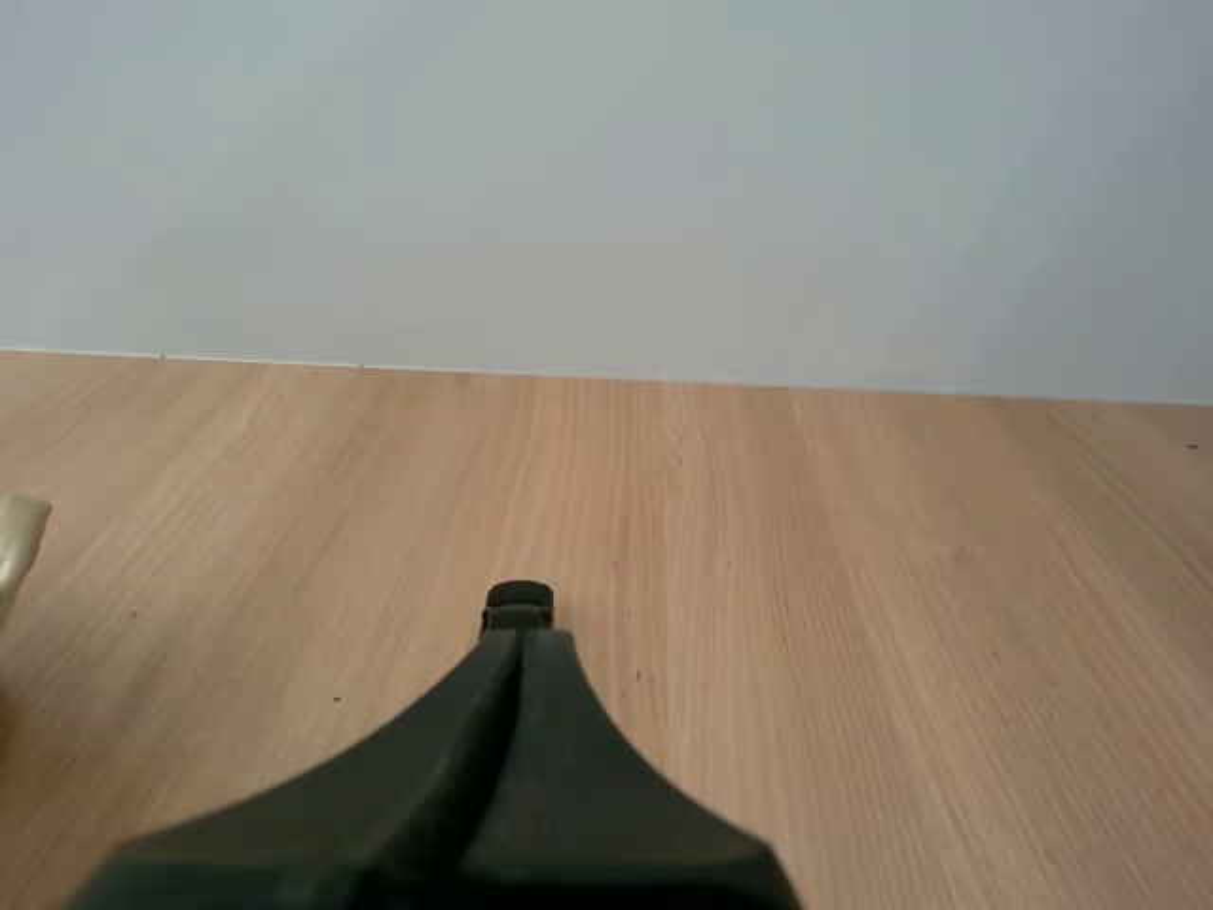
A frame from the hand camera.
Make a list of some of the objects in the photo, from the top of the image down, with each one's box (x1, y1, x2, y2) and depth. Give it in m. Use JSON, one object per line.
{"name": "beige object", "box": [0, 355, 1213, 910], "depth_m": 0.297}
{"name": "beige object", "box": [0, 495, 51, 626], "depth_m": 0.210}

